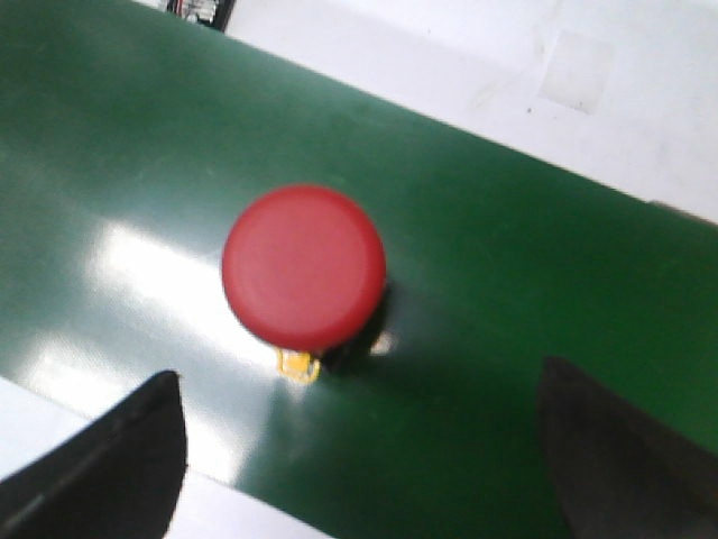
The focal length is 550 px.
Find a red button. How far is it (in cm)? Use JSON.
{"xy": [303, 258], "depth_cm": 11.7}
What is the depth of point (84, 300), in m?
0.202
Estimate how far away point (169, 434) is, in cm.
10.4
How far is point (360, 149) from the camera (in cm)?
21.1
